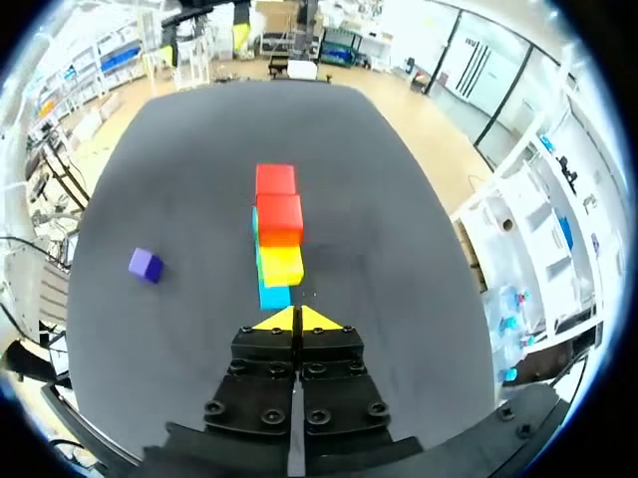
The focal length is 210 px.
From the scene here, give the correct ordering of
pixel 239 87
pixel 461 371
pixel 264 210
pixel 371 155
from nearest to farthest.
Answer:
pixel 264 210 → pixel 461 371 → pixel 371 155 → pixel 239 87

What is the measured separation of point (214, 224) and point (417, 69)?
5297 mm

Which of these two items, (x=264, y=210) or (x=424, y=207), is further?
(x=424, y=207)

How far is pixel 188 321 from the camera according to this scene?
0.194 m

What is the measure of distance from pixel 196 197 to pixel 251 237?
107 mm

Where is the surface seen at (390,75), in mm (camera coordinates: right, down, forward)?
(1839, -3410, 3353)

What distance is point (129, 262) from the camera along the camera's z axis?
20.8 centimetres

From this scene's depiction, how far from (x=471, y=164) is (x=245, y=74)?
130.17 inches

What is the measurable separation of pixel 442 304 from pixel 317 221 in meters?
0.222

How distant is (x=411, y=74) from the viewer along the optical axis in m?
3.262

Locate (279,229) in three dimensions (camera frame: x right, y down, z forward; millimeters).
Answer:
(-17, -2, 136)

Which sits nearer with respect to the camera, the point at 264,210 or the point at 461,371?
the point at 264,210

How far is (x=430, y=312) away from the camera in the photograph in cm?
24.0

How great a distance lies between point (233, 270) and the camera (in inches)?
9.16

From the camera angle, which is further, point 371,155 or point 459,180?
point 459,180

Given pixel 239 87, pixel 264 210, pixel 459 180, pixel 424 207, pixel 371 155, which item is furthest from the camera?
pixel 459 180

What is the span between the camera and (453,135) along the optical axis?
2.357 metres

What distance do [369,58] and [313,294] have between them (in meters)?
4.879

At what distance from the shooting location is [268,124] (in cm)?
37.9

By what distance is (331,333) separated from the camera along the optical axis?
7.9 centimetres

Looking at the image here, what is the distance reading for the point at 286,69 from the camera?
7.049ft

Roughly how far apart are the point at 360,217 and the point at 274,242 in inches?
7.16

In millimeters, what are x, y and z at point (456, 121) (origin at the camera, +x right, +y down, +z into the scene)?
(2778, -2035, 2748)
